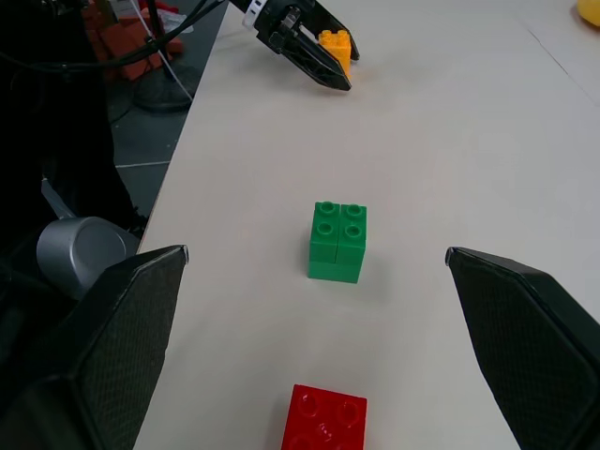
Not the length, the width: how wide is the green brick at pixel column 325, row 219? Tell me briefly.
Looks like 0.6 inches.
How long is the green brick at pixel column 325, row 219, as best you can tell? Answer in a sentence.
It measures roughly 1.3 inches.
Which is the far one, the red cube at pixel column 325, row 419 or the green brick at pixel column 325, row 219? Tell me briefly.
Farther: the green brick
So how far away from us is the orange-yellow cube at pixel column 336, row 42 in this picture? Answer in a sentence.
Its depth is about 13.9 inches.
